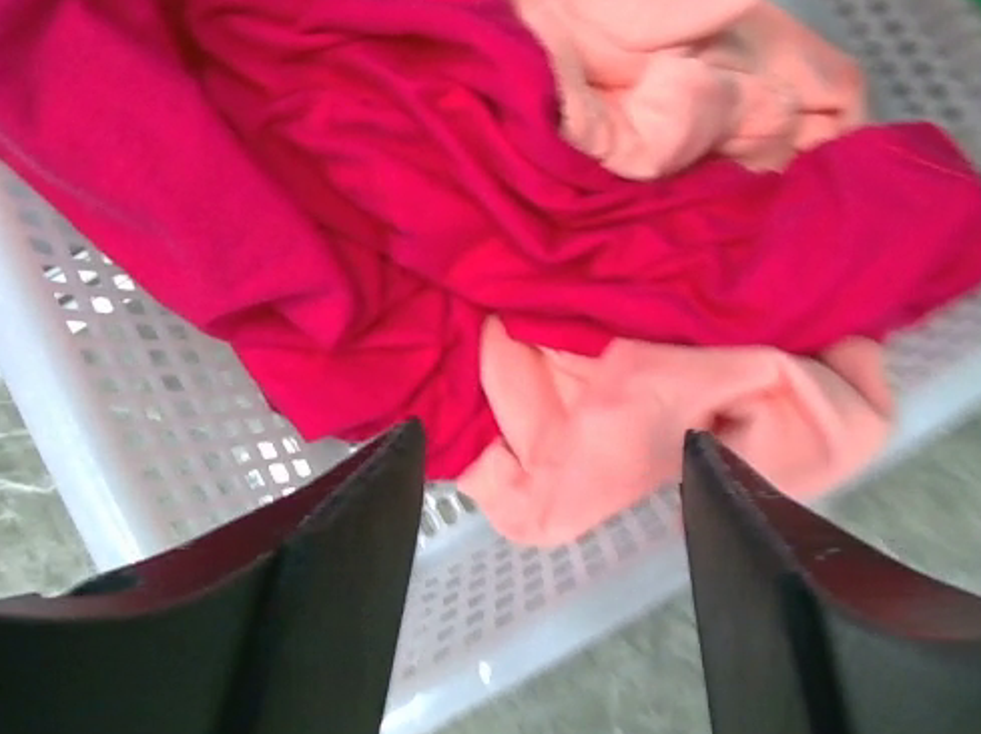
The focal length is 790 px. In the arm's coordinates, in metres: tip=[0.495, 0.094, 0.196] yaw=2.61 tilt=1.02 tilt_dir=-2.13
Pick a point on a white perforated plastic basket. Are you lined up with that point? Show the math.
White perforated plastic basket: at (159, 442)
Spot straight below the gripper: (551, 452)
Gap right in the picture ≈ -0.123 m
Gap up in the picture ≈ 0.002 m
Picture right, in the arm's axes = (cos(yaw), sin(yaw)) = (cos(2.61), sin(2.61)) = (-0.862, 0.507)
Picture up, in the arm's axes = (-sin(yaw), cos(yaw)) = (-0.507, -0.862)
Move = gap right · picture right + gap up · picture up = -0.123 · (-0.862, 0.507) + 0.002 · (-0.507, -0.862) = (0.105, -0.064) m
New position = tip + move = (0.495, 0.094) + (0.105, -0.064) = (0.600, 0.030) m
Length of the move = √(0.105² + (-0.064)²) = 0.123 m
Lined up (within 0.02 m)? 0.123 ≥ 0.02, so no
